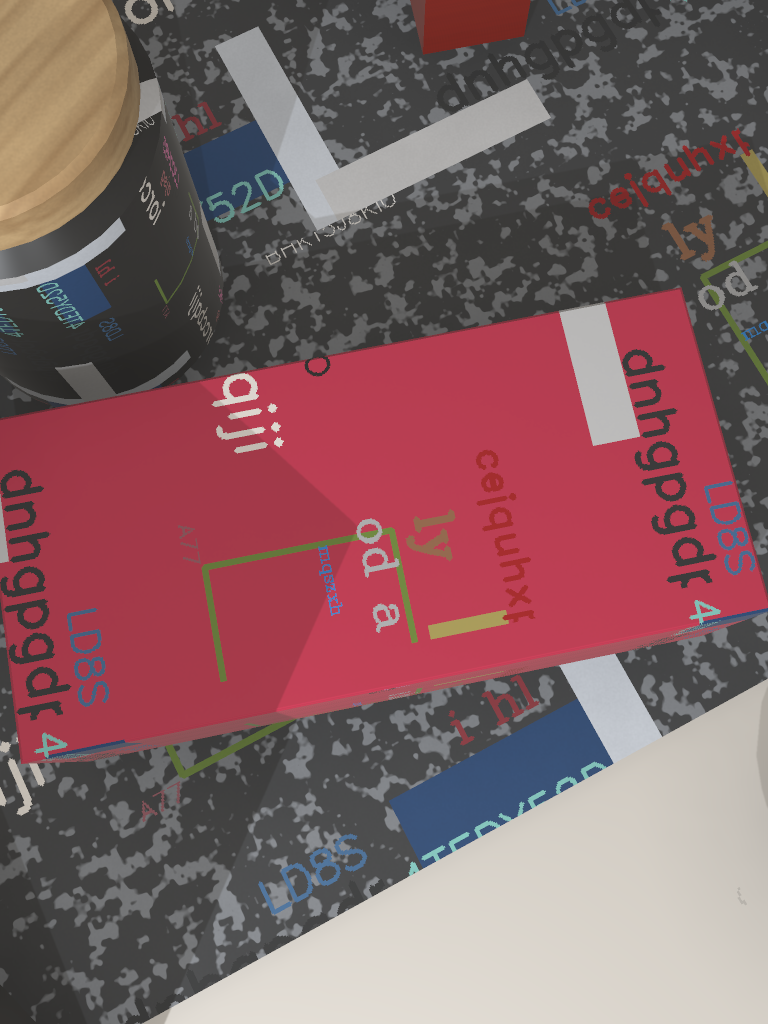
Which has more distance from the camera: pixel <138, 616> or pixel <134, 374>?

Pixel <134, 374>.

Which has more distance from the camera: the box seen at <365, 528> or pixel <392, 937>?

Pixel <392, 937>.

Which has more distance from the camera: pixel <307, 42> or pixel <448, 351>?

Pixel <307, 42>.

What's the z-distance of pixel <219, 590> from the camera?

Around 26.1 centimetres.

